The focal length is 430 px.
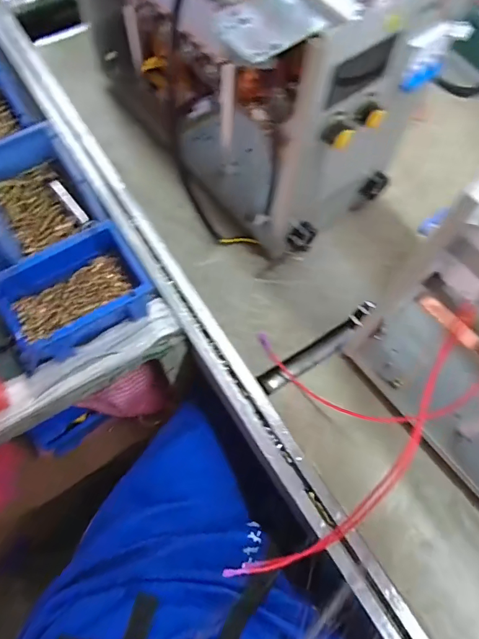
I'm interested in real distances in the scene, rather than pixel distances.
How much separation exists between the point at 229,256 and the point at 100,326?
198mm

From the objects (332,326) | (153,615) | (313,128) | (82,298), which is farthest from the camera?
(332,326)

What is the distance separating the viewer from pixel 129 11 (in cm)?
58.2

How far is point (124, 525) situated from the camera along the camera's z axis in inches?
21.62

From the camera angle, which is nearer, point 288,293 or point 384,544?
point 384,544

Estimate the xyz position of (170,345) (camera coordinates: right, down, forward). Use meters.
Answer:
(-0.086, 0.032, 0.525)

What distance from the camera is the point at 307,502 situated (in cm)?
48.0

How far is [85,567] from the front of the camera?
0.512 meters

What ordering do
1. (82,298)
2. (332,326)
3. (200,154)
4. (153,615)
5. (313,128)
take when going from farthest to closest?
(200,154) > (332,326) > (82,298) > (153,615) > (313,128)

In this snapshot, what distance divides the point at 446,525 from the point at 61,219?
1.912ft

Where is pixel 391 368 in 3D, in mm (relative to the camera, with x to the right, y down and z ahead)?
(182, 58, 515)

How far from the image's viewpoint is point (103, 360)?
501 mm

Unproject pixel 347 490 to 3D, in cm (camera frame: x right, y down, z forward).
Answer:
(12.0, 19.0, 47.5)

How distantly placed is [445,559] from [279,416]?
0.747 ft

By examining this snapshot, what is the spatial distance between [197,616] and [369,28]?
564mm

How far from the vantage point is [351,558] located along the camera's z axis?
452 mm

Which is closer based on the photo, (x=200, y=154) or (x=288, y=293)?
(x=288, y=293)

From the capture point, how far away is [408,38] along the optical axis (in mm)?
377

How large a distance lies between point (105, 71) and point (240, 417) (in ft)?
1.970

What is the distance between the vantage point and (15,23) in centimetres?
75.5

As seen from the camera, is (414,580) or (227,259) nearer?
(414,580)

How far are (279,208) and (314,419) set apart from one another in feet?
0.832

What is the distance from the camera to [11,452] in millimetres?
696
